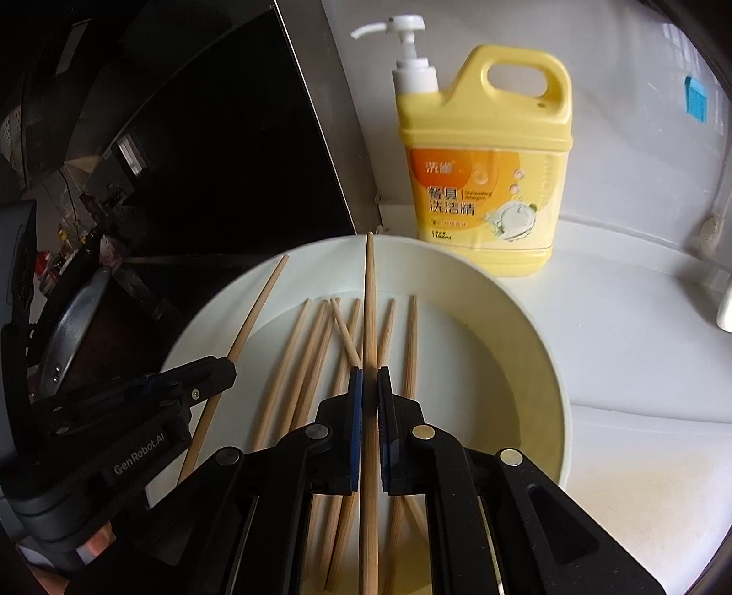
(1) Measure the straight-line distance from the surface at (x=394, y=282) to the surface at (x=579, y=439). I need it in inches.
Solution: 7.9 inches
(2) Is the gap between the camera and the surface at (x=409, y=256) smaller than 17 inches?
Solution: Yes
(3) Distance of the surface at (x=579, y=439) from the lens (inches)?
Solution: 5.8 inches
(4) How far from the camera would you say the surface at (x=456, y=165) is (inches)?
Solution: 7.2 inches
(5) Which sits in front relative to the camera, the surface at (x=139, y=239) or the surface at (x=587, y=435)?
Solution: The surface at (x=587, y=435)
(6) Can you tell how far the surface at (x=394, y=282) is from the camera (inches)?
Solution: 9.5 inches
